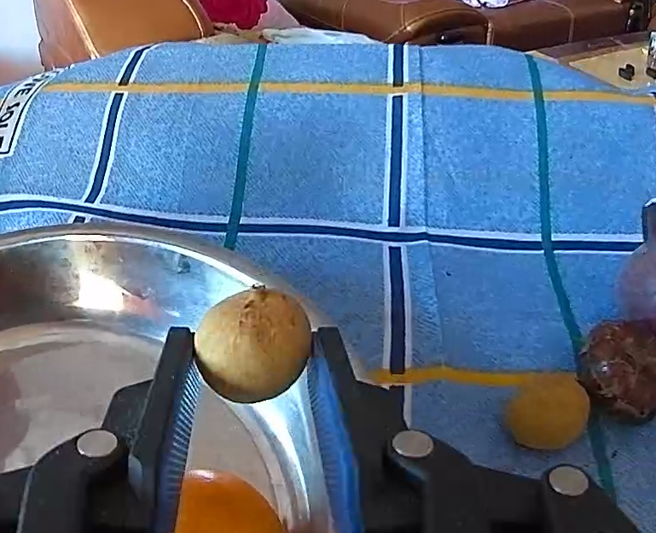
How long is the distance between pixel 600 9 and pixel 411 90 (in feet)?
9.426

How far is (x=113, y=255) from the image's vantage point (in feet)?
0.648

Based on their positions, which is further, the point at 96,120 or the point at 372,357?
the point at 96,120

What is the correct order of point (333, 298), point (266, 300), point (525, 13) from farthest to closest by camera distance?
point (525, 13)
point (333, 298)
point (266, 300)

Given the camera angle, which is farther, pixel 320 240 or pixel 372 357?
pixel 320 240

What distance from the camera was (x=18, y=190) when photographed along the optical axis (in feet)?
0.835

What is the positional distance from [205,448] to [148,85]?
204 millimetres

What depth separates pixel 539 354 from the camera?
0.200m

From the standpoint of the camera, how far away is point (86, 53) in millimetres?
968

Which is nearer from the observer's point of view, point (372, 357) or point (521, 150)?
point (372, 357)

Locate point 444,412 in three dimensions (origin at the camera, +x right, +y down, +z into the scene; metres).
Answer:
(0.043, 0.052, 0.181)

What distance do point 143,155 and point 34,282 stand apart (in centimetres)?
9.8

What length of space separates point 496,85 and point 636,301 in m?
0.138

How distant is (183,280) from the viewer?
0.193 metres

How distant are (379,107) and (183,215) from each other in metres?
0.116

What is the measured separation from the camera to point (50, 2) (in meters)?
1.150

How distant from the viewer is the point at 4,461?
15.5 centimetres

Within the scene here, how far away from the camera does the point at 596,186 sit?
248 millimetres

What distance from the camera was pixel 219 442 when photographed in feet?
0.557

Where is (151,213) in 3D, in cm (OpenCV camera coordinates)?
(-9.0, -2.6, 25.6)

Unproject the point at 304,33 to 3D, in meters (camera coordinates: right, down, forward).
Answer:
(-0.057, -0.711, 1.500)

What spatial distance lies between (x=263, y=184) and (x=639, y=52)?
1854mm

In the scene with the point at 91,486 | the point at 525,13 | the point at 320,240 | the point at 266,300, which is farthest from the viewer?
the point at 525,13
